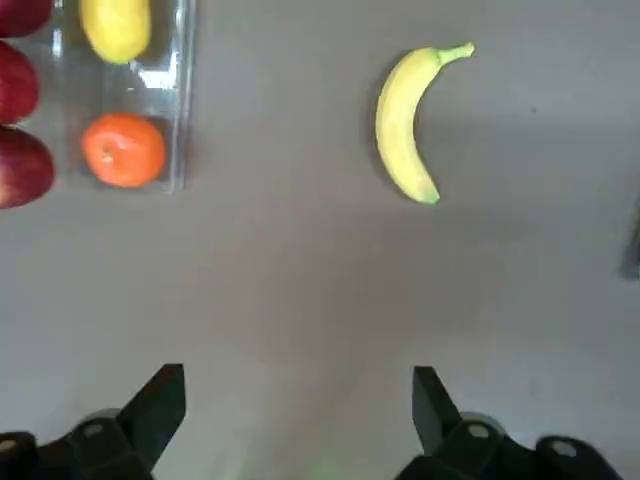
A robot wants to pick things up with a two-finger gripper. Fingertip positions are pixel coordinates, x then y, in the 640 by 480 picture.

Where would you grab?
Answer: [[365, 114], [420, 122]]

